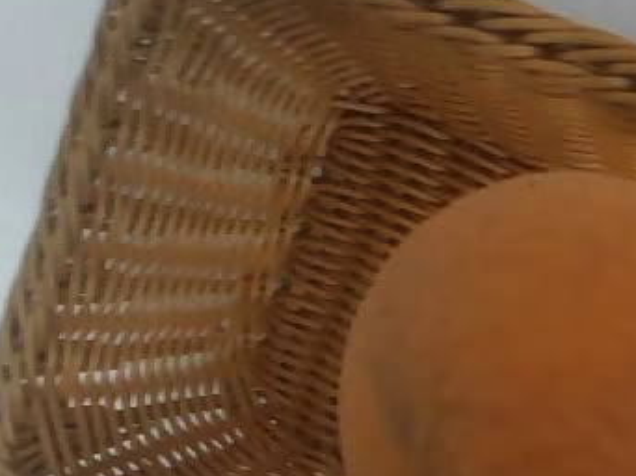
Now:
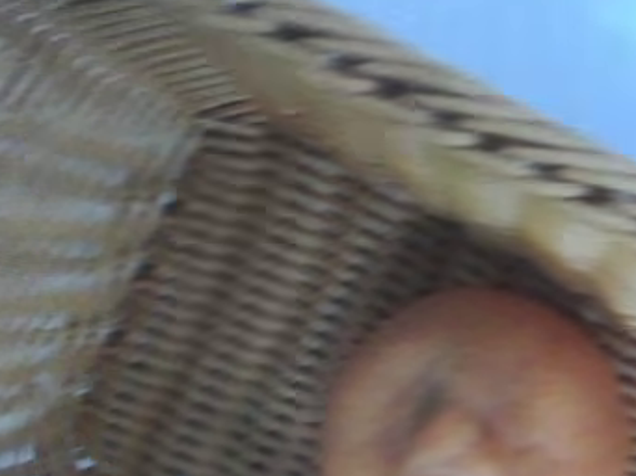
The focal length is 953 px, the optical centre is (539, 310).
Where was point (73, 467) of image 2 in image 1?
[252, 402]
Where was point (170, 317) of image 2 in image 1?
[324, 269]
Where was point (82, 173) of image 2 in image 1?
[248, 147]
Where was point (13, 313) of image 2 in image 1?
[197, 268]
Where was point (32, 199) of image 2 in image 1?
[209, 167]
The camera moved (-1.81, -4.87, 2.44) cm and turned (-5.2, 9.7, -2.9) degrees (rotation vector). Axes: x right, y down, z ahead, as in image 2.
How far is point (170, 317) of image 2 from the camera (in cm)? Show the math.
In image 1: (324, 269)
Lens distortion: small
Without the rotation = (324, 269) rotated by (5.2, -9.7, 2.9) degrees = (148, 161)
Parallax in y = 161 - 317 = -156 px
Pixels from centre = 161 - 310 = -149 px
Depth = (focal length × move down - pixels from centre × move ahead) / parallax = (953 × (-4.87) - (-149) × 2.44) / (-156) = (-4641.11 - (-363.56)) / (-156) = -4277.55 / (-156) = 27.4 cm
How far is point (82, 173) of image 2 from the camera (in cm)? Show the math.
In image 1: (248, 147)
Lens distortion: small
Without the rotation = (248, 147) rotated by (5.2, -9.7, 2.9) degrees = (63, 21)
Parallax in y = 21 - 173 = -152 px
Pixels from centre = 21 - 310 = -289 px
Depth = (focal length × move down - pixels from centre × move ahead) / parallax = (953 × (-4.87) - (-289) × 2.44) / (-152) = (-4641.11 - (-705.16)) / (-152) = -3935.95 / (-152) = 25.9 cm
